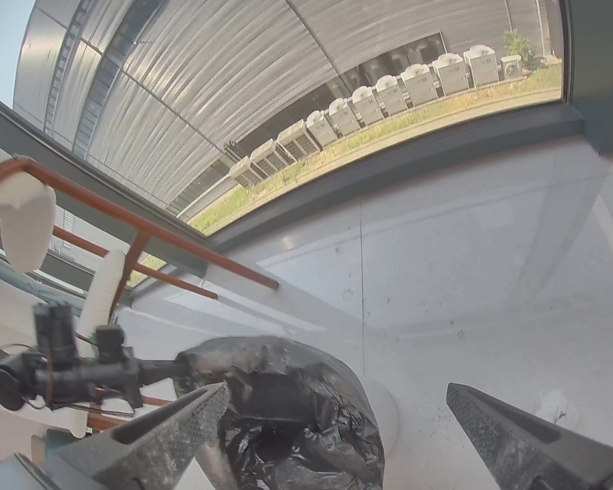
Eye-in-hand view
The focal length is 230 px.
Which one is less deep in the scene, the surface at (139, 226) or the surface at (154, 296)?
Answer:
The surface at (139, 226).
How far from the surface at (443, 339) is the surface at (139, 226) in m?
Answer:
0.637 m.
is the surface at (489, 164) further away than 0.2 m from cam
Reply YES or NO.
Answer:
YES.
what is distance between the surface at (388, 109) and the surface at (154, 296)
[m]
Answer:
1.709 m.
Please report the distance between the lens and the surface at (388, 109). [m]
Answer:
0.523 m.
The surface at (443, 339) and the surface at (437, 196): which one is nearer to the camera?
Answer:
The surface at (443, 339).
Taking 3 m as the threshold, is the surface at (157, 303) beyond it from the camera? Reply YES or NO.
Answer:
NO.
